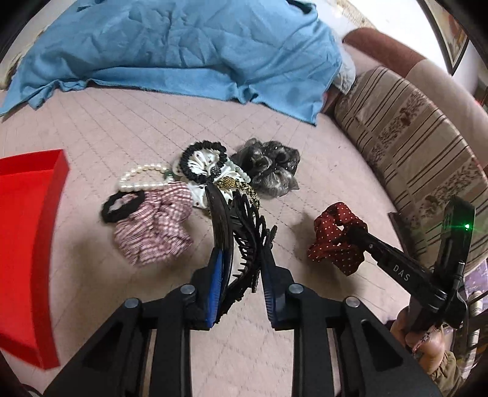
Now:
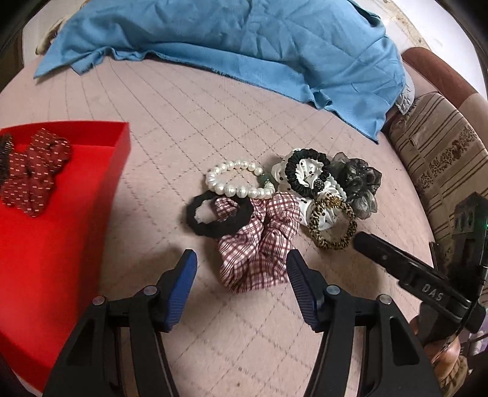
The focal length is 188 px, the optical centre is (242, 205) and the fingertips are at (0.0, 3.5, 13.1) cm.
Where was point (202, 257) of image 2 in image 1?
[112, 240]
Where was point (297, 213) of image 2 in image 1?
[188, 197]
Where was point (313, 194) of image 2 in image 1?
[208, 179]
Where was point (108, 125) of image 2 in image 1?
[47, 154]
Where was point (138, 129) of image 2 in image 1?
[74, 152]
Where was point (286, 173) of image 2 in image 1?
[180, 166]
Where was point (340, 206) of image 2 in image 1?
[236, 186]
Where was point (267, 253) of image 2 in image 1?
[155, 232]
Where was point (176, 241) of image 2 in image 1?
[97, 231]
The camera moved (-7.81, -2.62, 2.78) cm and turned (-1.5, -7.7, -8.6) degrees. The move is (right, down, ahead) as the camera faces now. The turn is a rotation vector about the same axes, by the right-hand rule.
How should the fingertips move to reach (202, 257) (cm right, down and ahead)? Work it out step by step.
Same point in image 1: (112, 240)
Lens distortion: too large to triangulate
Depth ≈ 14.1 cm
Right of the camera ≈ -3.1 cm
Down from the camera ≈ 4.1 cm
From the fingertips = (right, down, depth) − fingertips = (-3.1, 4.1, 14.1) − (0.0, 3.5, 13.1) = (-3.1, 0.6, 1.0) cm
If I closed now, would that point be between the fingertips? maybe
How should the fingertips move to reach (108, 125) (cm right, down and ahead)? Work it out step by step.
Same point in image 1: (47, 154)
Lens distortion: too large to triangulate
Depth ≈ 13.0 cm
Right of the camera ≈ -12.5 cm
Down from the camera ≈ -7.4 cm
From the fingertips = (right, down, depth) − fingertips = (-12.5, -7.4, 13.0) − (0.0, 3.5, 13.1) = (-12.5, -10.9, -0.1) cm
If I closed now, would that point be between the fingertips? no
